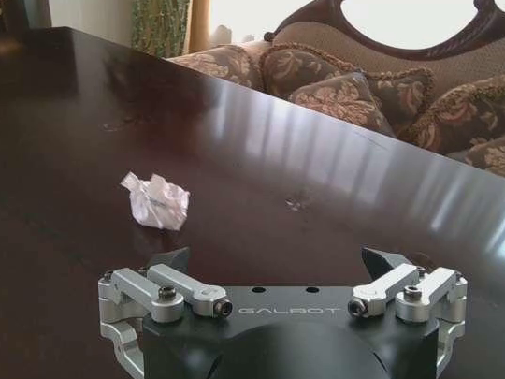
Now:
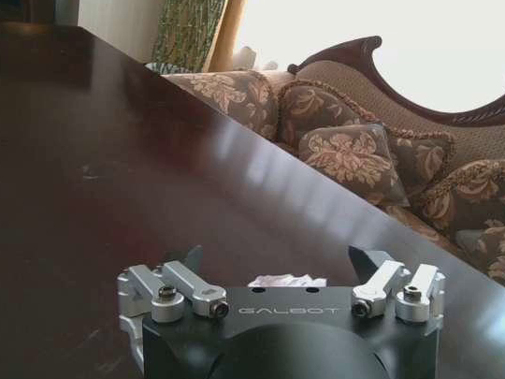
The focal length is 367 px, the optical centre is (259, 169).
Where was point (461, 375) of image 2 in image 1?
[418, 213]
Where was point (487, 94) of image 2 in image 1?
[456, 23]
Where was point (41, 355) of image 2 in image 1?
[113, 227]
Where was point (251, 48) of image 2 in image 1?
[225, 26]
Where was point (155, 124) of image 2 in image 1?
[153, 89]
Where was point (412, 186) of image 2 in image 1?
[399, 123]
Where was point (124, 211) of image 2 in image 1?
[145, 147]
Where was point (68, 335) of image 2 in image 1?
[127, 216]
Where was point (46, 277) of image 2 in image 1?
[101, 189]
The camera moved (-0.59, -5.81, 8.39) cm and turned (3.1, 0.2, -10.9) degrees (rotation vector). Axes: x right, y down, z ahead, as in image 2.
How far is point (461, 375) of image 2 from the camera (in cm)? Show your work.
In image 1: (418, 213)
Lens distortion: small
Corrected for the turn = (418, 213) rotated by (-3.1, -0.2, 10.9) degrees = (405, 263)
Shift in y = 263 − 375 = -112 px
Pixels from centre = 263 − 169 = 94 px
Depth = (focal length × move down − pixels from centre × move ahead) / shift = (367 × (-5.81) − 94 × 8.39) / (-112) = (-2132.27 − 788.66) / (-112) = -2920.93 / (-112) = 26.1 cm
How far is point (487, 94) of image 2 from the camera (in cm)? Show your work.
In image 1: (456, 23)
Lens distortion: small
Corrected for the turn = (456, 23) rotated by (-3.1, -0.2, 10.9) degrees = (473, 84)
Shift in x = 473 − 487 = -14 px
Pixels from centre = 473 − 259 = 214 px
Depth = (focal length × move right − pixels from centre × move ahead) / shift = (367 × (-0.59) − 214 × 8.39) / (-14) = (-216.53 − 1795.46) / (-14) = -2011.99 / (-14) = 143.7 cm
